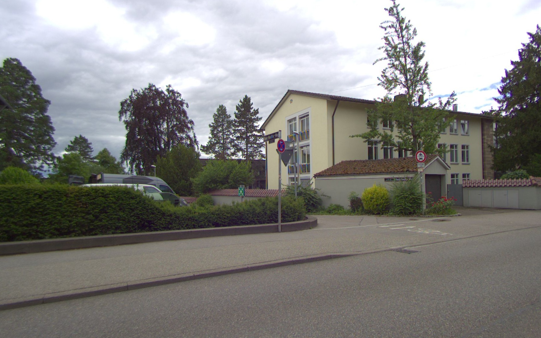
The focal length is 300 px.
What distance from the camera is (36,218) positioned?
21.6 feet

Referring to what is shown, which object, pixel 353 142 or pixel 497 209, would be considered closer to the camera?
pixel 497 209

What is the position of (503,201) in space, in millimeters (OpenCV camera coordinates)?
(14181, 1915, 18283)

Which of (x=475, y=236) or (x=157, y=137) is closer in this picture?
(x=475, y=236)

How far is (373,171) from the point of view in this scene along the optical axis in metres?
17.3

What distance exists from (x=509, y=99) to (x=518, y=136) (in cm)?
301

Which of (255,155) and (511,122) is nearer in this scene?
(511,122)

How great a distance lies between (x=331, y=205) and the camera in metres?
18.0

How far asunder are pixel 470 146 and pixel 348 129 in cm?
1726

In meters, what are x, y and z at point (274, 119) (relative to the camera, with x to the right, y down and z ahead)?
(0.45, -5.27, 33.41)

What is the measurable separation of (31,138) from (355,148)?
52276 mm

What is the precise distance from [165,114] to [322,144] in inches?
1279

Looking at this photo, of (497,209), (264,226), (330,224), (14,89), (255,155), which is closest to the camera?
(264,226)

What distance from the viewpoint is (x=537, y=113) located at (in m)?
23.4

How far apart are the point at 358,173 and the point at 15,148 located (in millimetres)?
52684

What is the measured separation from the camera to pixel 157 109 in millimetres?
48632

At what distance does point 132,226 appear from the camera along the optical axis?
7.67 meters

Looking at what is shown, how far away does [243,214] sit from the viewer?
30.3 ft

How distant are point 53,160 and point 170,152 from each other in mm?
29560

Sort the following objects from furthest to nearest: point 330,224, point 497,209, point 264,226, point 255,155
point 255,155
point 497,209
point 330,224
point 264,226

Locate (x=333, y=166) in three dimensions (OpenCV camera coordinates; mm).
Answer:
(4368, -138, 20941)

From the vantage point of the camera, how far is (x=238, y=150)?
63589mm

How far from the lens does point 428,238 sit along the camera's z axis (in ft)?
28.5
